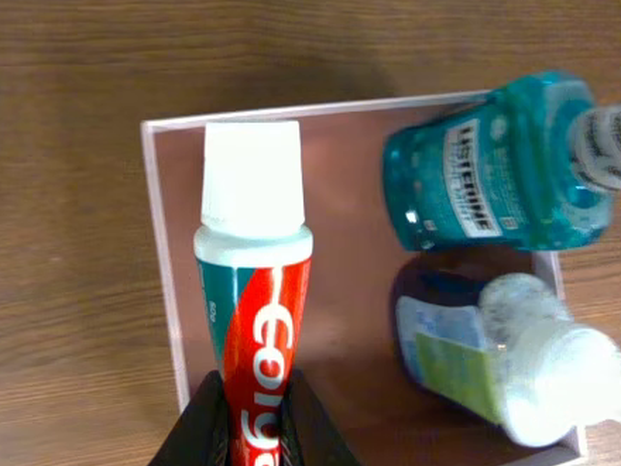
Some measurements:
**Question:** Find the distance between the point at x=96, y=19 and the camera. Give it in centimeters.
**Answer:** 26.5cm

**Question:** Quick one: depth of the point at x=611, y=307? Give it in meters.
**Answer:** 0.377m

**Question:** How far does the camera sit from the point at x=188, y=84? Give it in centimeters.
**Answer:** 28.1cm

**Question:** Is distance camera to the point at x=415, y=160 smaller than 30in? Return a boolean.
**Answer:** true

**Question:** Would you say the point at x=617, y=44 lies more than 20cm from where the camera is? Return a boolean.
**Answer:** true

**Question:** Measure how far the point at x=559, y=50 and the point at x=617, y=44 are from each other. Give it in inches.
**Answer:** 2.2in

